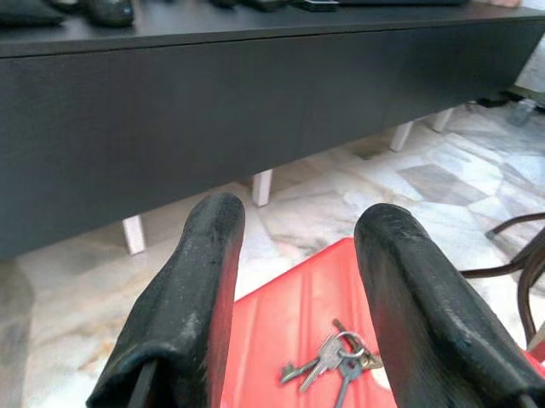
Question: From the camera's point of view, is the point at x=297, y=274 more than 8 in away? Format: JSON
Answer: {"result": true}

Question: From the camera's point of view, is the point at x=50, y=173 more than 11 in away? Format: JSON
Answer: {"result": true}

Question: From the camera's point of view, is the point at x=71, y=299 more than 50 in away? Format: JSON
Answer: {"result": false}

